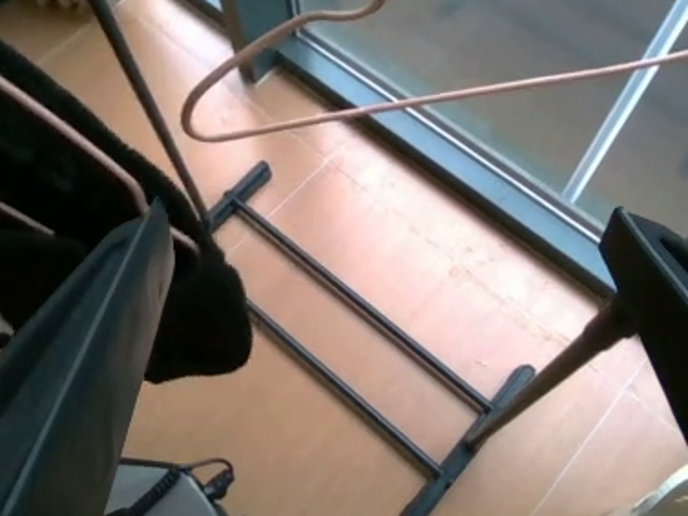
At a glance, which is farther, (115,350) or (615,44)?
(615,44)

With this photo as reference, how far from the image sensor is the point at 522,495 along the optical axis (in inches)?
44.76

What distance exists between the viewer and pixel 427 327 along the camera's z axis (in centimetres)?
127.4

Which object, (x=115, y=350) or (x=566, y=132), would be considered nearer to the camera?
(x=115, y=350)

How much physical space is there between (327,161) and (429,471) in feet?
2.452

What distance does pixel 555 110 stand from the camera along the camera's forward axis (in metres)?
1.116

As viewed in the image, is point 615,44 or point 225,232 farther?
point 225,232

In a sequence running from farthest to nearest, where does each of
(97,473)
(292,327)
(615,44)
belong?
(292,327), (615,44), (97,473)

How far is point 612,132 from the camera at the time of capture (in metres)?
1.054

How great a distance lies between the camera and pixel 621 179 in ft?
3.703

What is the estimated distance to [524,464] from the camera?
115.9 cm

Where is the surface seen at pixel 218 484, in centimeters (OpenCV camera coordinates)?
(-23.7, 42.6, 111.2)

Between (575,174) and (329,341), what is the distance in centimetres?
61.8

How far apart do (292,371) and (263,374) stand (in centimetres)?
6.1

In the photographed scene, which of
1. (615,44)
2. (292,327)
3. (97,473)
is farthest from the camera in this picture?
(292,327)

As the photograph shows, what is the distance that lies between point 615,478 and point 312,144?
38.94 inches

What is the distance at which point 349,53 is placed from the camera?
57.80 inches

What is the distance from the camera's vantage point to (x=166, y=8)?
166.6cm

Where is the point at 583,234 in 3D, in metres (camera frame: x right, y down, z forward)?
(0.525, -0.052, 1.298)

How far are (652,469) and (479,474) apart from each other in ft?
1.118

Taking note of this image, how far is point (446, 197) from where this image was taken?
140.4 centimetres

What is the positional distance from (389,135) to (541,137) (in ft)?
1.240

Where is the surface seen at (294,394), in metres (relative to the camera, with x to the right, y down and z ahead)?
(-0.102, 0.282, 1.220)
